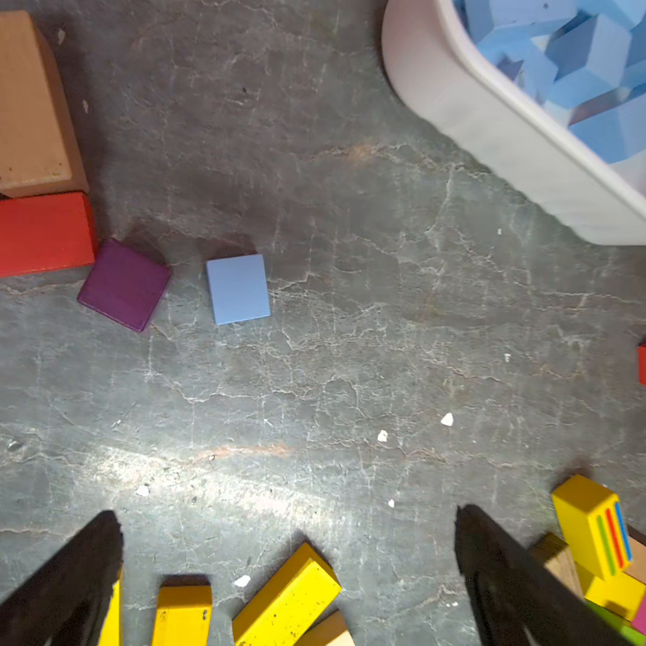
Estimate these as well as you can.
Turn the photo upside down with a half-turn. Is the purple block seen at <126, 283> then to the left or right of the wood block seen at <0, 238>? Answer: Left
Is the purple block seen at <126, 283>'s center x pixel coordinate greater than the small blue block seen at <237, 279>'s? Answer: No
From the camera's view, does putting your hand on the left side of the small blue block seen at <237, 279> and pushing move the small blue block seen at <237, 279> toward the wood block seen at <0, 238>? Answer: No
